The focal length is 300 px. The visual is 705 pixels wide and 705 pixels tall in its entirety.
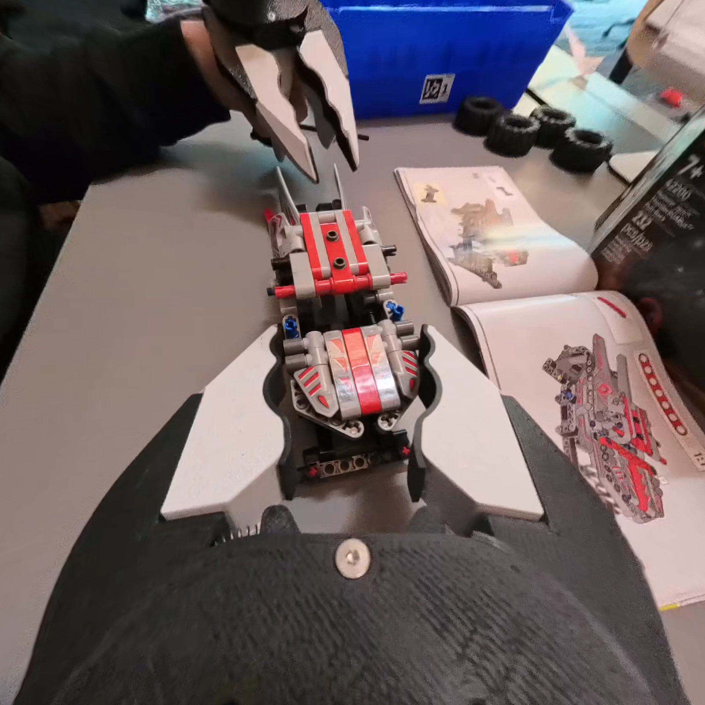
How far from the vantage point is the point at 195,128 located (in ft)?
0.982

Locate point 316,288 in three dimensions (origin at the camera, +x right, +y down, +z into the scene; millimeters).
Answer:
(-15, -26, 121)

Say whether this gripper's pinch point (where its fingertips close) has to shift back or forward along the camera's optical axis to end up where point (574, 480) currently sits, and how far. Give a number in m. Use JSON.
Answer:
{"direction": "back", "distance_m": 0.086}

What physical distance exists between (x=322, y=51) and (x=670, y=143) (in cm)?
27.6

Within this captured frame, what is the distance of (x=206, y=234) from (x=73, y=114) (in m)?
0.153

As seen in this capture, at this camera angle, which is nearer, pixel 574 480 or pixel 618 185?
pixel 574 480

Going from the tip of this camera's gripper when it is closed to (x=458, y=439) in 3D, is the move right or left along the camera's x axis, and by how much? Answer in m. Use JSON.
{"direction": "right", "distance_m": 0.027}

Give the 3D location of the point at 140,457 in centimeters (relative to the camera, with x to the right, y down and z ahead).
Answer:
(-5.0, 2.5, 7.0)

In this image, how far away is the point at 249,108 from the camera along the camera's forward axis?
0.734 ft

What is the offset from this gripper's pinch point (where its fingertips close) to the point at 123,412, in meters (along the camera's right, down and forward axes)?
(-0.138, 0.050, 0.026)

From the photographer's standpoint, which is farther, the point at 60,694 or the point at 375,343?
the point at 375,343

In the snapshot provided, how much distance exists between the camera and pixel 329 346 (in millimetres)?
123

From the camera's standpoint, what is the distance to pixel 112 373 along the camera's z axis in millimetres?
191

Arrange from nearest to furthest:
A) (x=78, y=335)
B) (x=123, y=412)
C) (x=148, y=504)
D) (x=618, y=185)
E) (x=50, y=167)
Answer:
(x=148, y=504), (x=123, y=412), (x=78, y=335), (x=50, y=167), (x=618, y=185)

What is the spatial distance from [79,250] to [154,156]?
0.478 feet

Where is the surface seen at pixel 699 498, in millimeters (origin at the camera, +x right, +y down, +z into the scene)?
(196, 83, 167)

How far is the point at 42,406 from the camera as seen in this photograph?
178 mm

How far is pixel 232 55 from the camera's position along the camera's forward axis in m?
0.212

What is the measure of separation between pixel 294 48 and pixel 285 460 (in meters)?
0.319

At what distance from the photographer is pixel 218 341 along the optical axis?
0.208 metres

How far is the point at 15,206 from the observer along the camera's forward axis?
24.2 centimetres

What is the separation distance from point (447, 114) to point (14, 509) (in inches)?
22.63

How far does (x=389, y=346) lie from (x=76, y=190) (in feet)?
1.277

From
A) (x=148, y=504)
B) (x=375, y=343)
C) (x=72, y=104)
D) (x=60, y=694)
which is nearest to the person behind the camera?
(x=60, y=694)

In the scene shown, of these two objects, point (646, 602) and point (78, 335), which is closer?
point (646, 602)

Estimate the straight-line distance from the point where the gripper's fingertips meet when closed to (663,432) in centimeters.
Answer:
20.9

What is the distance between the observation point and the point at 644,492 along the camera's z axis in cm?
16.8
